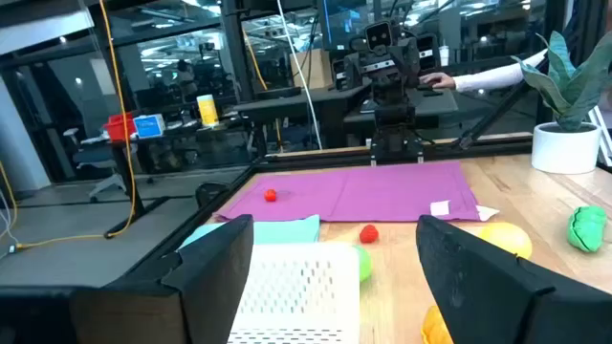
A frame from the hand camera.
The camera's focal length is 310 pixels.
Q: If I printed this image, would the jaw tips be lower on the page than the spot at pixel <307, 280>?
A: No.
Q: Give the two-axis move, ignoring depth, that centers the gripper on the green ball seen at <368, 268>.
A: I'd say 5.8 centimetres right and 16.6 centimetres down.
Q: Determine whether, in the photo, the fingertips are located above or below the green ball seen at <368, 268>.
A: The fingertips appear above the green ball seen at <368, 268> in the photo.
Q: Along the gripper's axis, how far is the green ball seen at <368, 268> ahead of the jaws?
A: Around 20.1 centimetres forward.
